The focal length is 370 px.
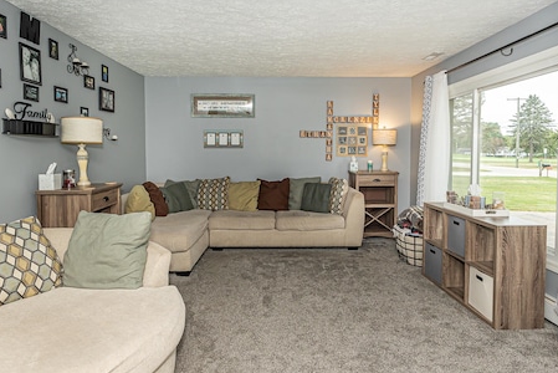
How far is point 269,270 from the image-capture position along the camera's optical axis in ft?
13.4

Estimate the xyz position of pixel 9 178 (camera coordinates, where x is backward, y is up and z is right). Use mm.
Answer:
(-2863, 69, -2096)

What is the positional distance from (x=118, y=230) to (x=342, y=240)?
10.1 ft

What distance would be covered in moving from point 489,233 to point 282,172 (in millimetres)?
3194

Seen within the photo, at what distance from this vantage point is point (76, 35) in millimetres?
3578

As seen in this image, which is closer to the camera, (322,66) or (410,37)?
(410,37)

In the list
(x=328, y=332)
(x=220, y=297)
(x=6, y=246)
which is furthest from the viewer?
(x=220, y=297)

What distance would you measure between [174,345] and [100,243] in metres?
0.88

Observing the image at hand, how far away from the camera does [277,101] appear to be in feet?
18.6

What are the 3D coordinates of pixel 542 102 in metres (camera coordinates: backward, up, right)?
(-3.18, 0.74, 2.30)

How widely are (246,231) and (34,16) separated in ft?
10.3

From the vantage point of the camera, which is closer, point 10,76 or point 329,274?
point 10,76

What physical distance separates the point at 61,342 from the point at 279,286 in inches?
85.1

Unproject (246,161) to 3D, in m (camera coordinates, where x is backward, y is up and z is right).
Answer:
(-5.77, 0.41, -0.51)

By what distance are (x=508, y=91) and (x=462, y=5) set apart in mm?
1240

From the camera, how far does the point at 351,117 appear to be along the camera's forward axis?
5713mm

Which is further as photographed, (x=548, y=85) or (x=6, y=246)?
(x=548, y=85)

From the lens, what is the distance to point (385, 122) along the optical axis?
5.74 metres

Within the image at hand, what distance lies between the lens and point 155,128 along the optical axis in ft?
18.7

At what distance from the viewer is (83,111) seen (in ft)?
12.9

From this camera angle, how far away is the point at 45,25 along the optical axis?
3.22 m

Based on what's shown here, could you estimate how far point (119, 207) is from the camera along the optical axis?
3803 mm

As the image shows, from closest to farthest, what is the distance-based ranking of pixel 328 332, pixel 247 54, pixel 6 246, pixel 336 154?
pixel 6 246
pixel 328 332
pixel 247 54
pixel 336 154
